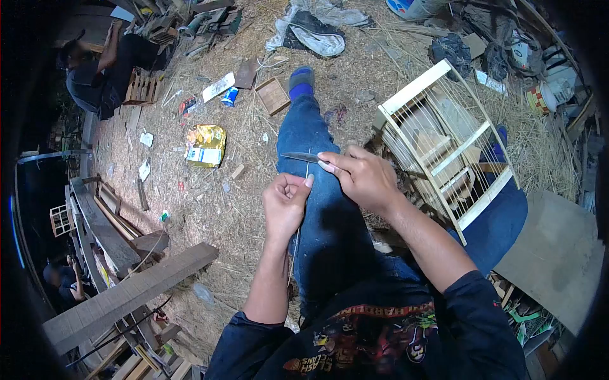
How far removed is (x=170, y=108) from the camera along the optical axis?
0.947 metres

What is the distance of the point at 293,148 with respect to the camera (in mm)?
355

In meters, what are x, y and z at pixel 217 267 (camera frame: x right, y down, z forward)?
(-0.520, 0.398, 0.938)

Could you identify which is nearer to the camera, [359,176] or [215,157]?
[359,176]

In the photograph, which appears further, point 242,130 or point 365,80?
point 242,130

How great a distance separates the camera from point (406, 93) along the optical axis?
0.306m

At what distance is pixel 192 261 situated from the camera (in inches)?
30.09

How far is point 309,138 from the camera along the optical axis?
361 mm

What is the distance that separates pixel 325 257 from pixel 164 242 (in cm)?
117.2

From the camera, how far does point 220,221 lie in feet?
3.055

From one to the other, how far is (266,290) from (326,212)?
0.193 metres

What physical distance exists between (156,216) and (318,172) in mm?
1343

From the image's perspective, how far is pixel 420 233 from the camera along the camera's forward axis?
28.2 centimetres

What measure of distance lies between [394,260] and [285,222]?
333 mm

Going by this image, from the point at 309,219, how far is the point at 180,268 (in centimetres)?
71.5

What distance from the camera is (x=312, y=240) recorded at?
378 mm

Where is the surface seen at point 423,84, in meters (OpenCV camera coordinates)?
(0.220, -0.219, 0.294)

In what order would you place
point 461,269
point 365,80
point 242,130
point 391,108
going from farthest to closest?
1. point 242,130
2. point 365,80
3. point 391,108
4. point 461,269

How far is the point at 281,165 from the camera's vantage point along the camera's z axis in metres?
0.403

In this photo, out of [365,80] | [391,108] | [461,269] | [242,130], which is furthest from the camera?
[242,130]

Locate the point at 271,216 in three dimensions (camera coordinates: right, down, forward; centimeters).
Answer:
(-6.8, 3.5, 32.4)

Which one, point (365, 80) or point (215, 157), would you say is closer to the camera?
point (365, 80)

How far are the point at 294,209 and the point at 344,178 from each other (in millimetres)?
98
